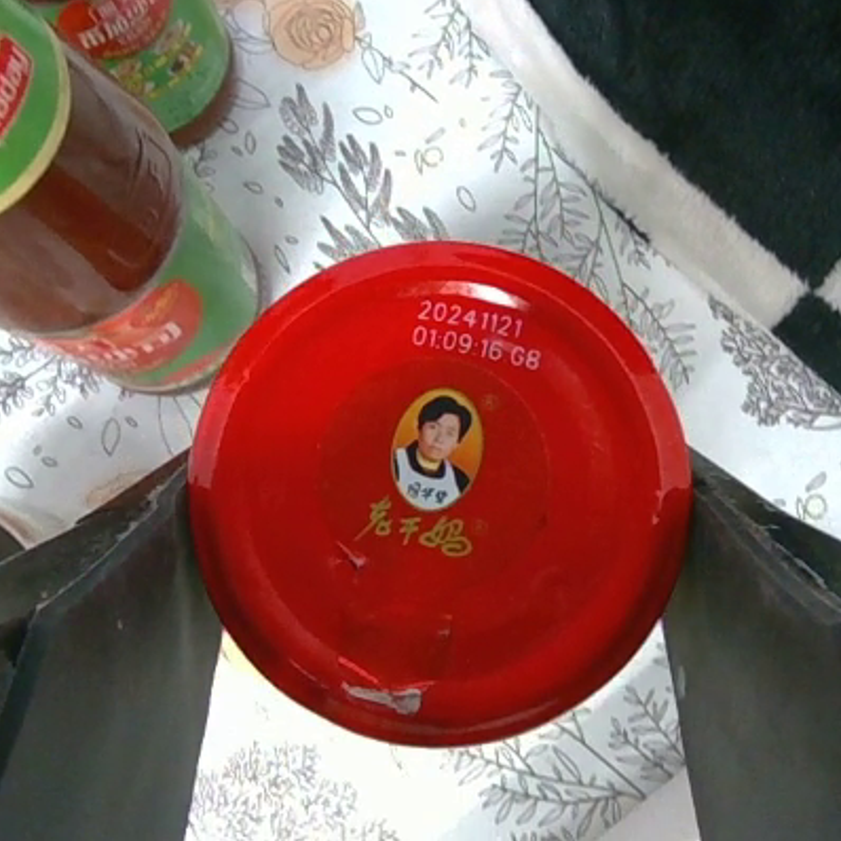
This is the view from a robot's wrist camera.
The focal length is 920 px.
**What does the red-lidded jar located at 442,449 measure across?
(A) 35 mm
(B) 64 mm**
(B)

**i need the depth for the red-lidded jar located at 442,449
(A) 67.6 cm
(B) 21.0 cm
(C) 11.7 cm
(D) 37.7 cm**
(C)

